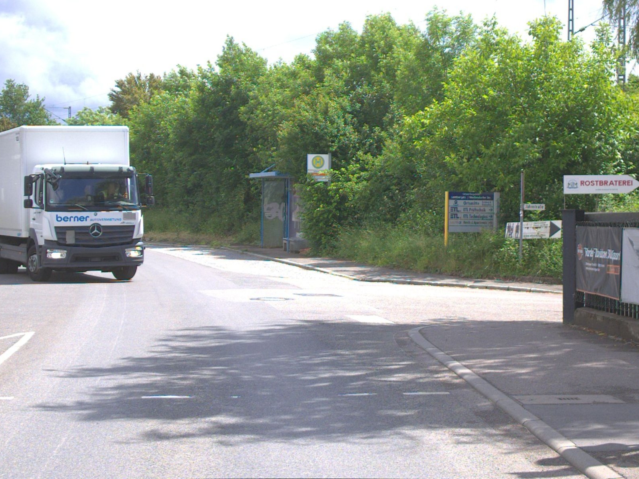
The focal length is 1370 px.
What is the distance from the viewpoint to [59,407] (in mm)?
10506

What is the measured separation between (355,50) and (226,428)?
41973mm

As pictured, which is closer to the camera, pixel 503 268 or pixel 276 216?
pixel 503 268

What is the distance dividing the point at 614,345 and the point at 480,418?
5.01m

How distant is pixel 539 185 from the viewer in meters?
36.0

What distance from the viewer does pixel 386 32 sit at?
4935cm

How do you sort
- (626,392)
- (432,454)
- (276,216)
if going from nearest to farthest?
1. (432,454)
2. (626,392)
3. (276,216)

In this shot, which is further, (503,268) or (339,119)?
(339,119)

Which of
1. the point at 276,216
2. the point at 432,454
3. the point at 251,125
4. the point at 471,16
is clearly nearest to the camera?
the point at 432,454

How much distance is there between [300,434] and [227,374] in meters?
3.28

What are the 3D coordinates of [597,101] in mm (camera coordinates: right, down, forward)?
(7191, -3543, 35534)

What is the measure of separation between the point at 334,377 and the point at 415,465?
4133mm

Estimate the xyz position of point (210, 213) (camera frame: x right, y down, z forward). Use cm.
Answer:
(-537, -129, 6731)

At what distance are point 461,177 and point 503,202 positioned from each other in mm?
2301

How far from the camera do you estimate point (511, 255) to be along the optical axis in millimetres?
34083

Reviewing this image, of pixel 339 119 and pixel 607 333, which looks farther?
pixel 339 119

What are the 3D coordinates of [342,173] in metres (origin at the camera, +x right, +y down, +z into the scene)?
(0.75, -2.18, 45.50)

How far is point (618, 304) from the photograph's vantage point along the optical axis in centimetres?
1626

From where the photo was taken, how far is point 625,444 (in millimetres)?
8434

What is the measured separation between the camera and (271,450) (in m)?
8.65

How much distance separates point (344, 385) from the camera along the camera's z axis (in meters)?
11.7

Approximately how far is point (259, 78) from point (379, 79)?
12819mm

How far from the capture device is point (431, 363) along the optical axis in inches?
524
